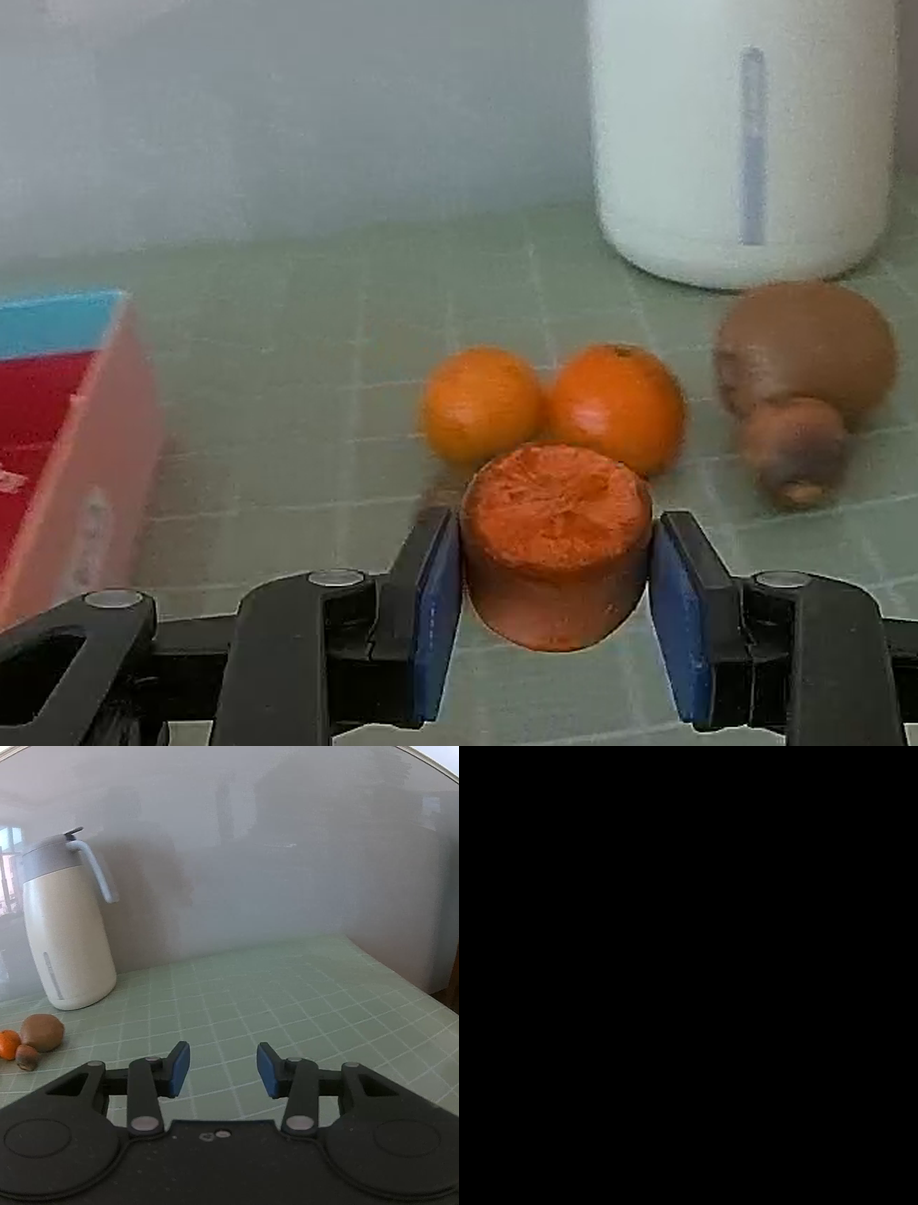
i need the depth for the small orange-brown fruit at 556,556
(Unit: m)
0.126 m

Would you say the small brown fruit at 797,455 sits under 0.2 m away from the camera?
No

I'd like to know which is nearer the camera: the point at 780,315 or the point at 514,569.
The point at 514,569

Checking: how far is the brown kiwi at 811,359 from my camera right now in m?
0.292 m

